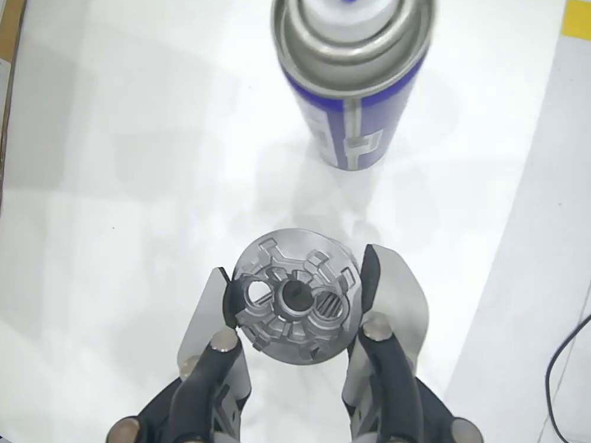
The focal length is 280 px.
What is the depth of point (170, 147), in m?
0.188
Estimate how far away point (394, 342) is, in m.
0.081
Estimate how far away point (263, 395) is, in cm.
19.7
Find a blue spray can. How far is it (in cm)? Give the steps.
Position in the image: (352, 61)
Edges: (278, 57), (424, 57)
Size in the image = 424 - 278 = 146 px
Actual size ≈ 3.8 cm
Depth = focal length · actual size / size in the image = 280 · 3.8 / 146 = 7.3 cm
